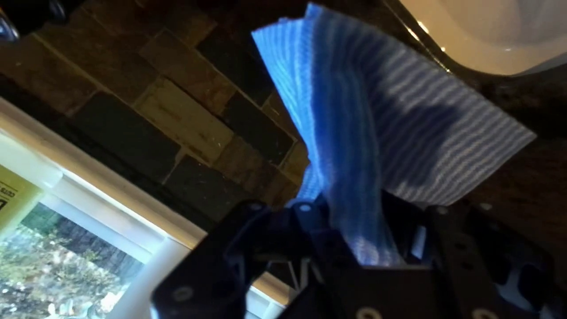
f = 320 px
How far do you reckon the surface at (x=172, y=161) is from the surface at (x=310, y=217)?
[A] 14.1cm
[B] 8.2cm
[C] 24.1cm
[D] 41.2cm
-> [C] 24.1cm
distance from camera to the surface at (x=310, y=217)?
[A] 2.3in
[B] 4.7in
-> [B] 4.7in
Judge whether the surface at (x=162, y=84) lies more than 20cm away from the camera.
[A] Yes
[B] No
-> [A] Yes
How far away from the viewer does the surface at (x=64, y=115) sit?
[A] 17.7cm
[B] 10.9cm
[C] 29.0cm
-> [C] 29.0cm
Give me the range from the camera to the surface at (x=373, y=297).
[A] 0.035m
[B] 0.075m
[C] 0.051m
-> [B] 0.075m
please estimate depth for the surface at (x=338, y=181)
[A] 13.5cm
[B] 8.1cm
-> [A] 13.5cm
